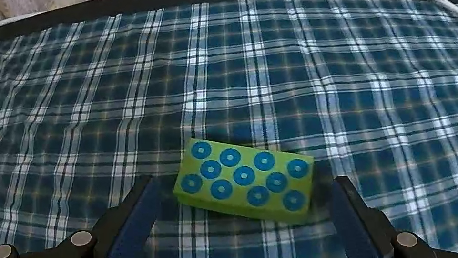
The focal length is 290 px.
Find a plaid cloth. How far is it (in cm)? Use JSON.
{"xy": [15, 140], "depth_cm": 15.9}
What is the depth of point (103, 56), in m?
0.205
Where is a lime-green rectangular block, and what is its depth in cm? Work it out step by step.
Position in the image: (258, 183)
Edges: (180, 171), (311, 191)
Size in the image = sqrt((311 - 180)^2 + (191 - 171)^2) = 133 px
Real size ≈ 6.0 cm
Distance = focal length * real size / size in the image = 290 * 6.0 / 133 = 13.1 cm
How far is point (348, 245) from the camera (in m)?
0.085
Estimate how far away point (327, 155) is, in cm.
14.7
